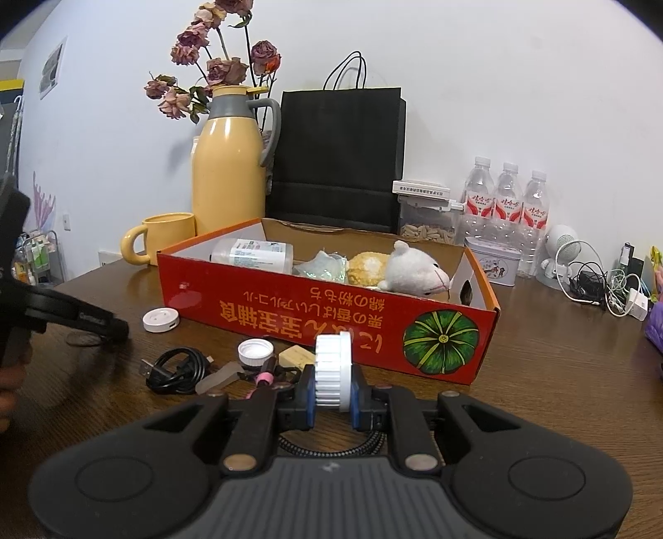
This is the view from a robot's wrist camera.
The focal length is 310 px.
Does the white ribbed cap @ 332,371 measure more than 3.6 centimeters in width? (Y/N)
Answer:
N.
From the camera's viewpoint, does the red box @ 332,315 sit closer or farther than the white ribbed cap @ 332,371?
Answer:
Farther.
